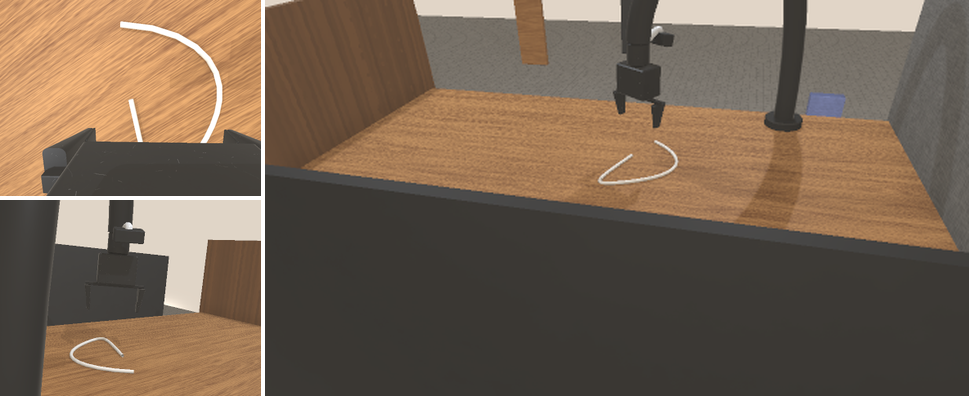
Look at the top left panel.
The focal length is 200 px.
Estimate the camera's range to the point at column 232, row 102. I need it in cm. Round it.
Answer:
Approximately 24 centimeters.
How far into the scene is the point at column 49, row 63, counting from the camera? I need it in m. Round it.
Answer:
Approximately 0.24 meters.
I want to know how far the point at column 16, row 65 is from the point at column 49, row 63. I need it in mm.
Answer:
Approximately 41 millimeters.
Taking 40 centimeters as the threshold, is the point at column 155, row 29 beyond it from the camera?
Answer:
No.
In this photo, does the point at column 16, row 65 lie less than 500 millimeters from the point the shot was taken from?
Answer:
Yes.
